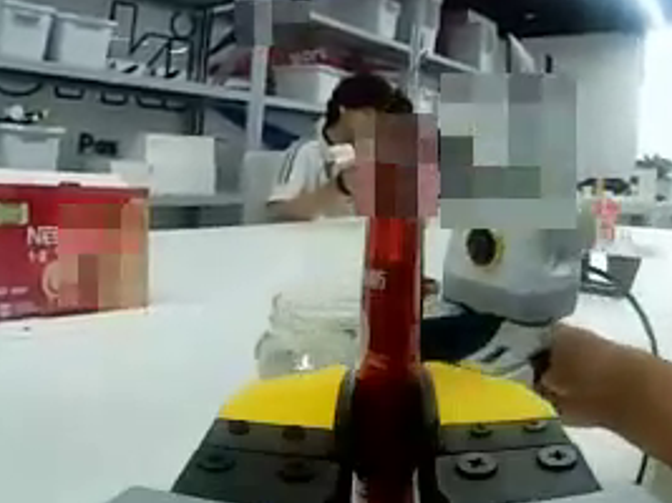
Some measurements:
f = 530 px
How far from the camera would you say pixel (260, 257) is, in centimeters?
113.1 centimeters
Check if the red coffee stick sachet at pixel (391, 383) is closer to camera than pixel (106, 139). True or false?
true
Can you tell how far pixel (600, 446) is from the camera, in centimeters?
39.3 centimeters
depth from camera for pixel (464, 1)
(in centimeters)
462.4 centimeters
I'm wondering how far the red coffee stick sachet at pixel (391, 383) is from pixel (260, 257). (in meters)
1.041 meters
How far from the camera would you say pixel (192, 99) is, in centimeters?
310.1 centimeters
